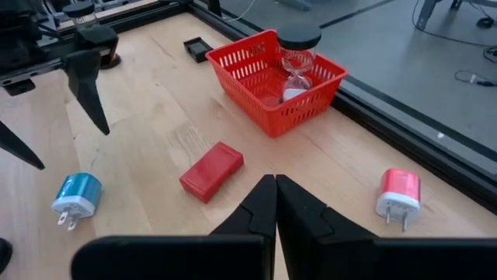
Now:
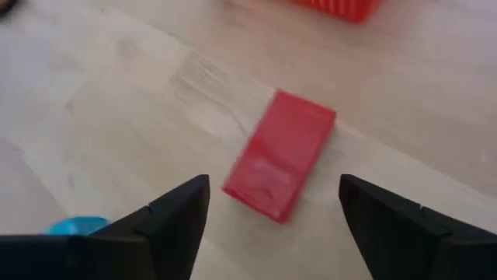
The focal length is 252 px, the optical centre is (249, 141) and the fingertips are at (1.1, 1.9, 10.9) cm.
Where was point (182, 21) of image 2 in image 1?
[191, 105]
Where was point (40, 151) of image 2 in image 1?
[85, 143]
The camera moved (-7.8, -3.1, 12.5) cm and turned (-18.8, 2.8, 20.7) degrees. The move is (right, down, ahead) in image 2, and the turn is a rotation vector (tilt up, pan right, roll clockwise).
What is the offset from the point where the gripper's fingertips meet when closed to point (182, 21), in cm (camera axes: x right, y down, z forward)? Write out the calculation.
Match in image 1: (191, 105)
Lens distortion: small
Without the rotation = (191, 105) rotated by (18.8, -2.8, -20.7) degrees = (146, 43)
Shift in x = 146 - 182 = -36 px
Pixels from centre = 146 - 249 = -103 px
Depth = (focal length · move right - pixels from centre · move ahead) / shift = (252 · (-7.8) - (-103) · 12.5) / (-36) = (-1965.6 - (-1287.5)) / (-36) = -678.1 / (-36) = 18.8 cm
Right of the camera = (x - centre x) · depth / focal length = (182 - 249) · 18.8 / 252 = -5.0 cm
Down from the camera = (y - centre y) · depth / focal length = (21 - 141) · 18.8 / 252 = -9.0 cm
From the fingertips = (right, down, depth) - fingertips = (-5.0, -9.0, 18.8) - (1.1, 1.9, 10.9) = (-6.1, -10.9, 7.9) cm
Between the fingers? no
